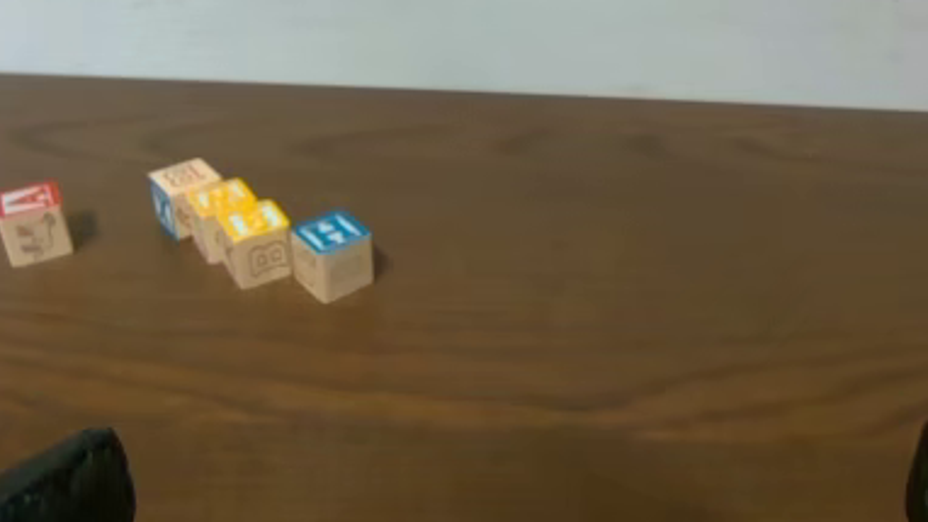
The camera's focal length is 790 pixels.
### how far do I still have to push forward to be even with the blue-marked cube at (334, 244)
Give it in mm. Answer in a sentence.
The axial distance from the jaws to the blue-marked cube at (334, 244) is 261 mm.

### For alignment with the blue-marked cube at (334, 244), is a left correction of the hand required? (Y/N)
Y.

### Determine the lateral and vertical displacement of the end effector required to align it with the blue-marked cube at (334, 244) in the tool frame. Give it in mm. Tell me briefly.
Shift 82 mm left and 102 mm down.

